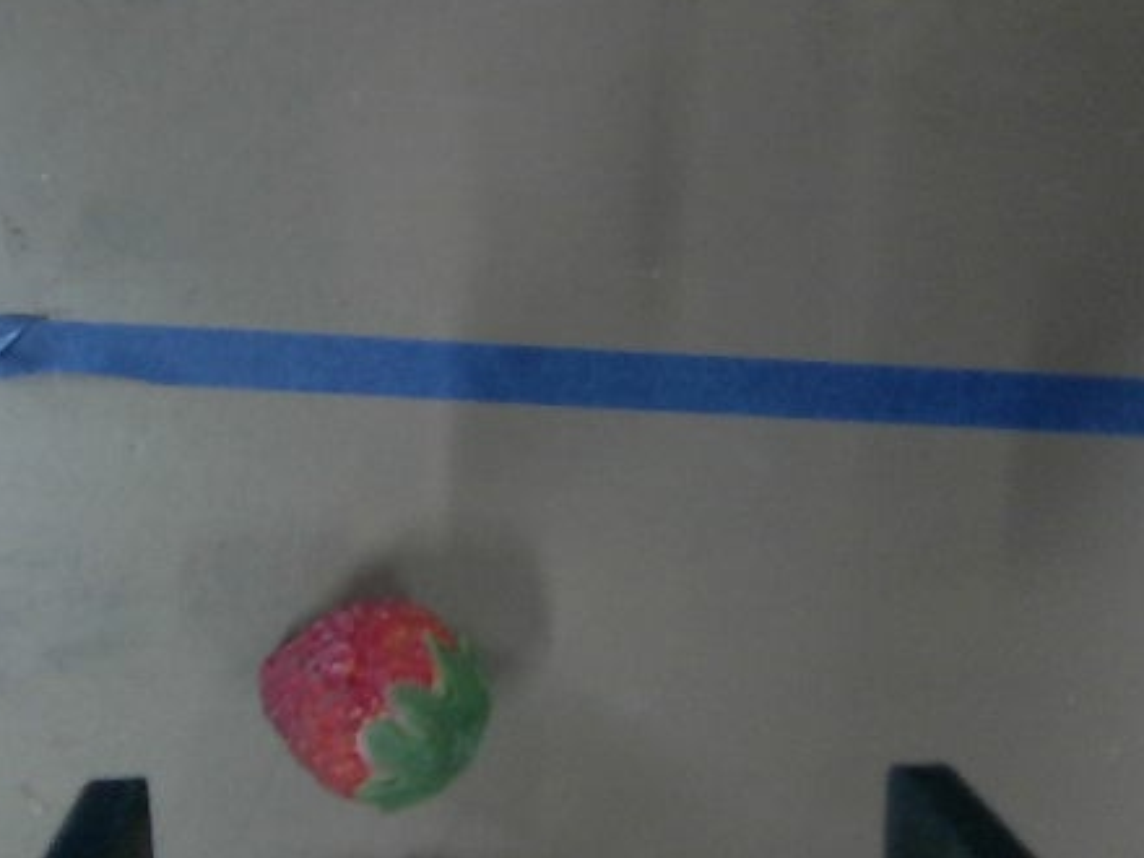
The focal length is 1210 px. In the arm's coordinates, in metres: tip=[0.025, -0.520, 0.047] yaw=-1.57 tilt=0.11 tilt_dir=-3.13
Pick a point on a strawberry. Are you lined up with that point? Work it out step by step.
Strawberry: at (378, 700)
Going straight down, the gripper lands at: (497, 682)
Gap right in the picture ≈ -0.018 m
Gap up in the picture ≈ 0.002 m
Picture right, in the arm's axes = (cos(yaw), sin(yaw)) = (cos(-1.57), sin(-1.57)) = (0.001, -1.000)
Picture up, in the arm's axes = (-sin(yaw), cos(yaw)) = (1.000, 0.001)
Move = gap right × picture right + gap up × picture up = -0.018 × (0.001, -1.000) + 0.002 × (1.000, 0.001) = (0.002, 0.018) m
Goal = tip + move = (0.025, -0.520) + (0.002, 0.018) = (0.027, -0.502) m
Distance to move = √(0.002² + 0.018²) = 0.018 m
Lined up (within 0.02 m)? 0.018 < 0.02, so yes
